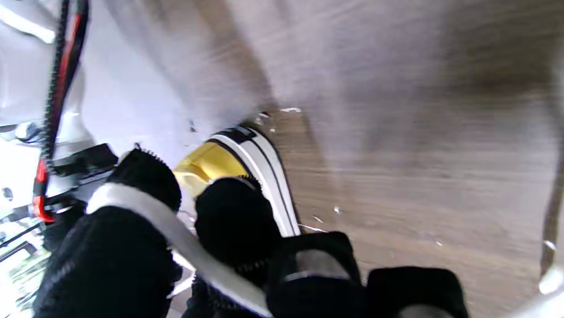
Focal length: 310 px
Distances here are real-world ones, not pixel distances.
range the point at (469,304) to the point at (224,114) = 9.1 in
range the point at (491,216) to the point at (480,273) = 1.7 in
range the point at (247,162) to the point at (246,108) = 2.0 in
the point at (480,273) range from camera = 7.1 in
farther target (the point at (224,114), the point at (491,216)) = the point at (224,114)
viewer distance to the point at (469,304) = 7.7 in
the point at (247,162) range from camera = 8.6 in
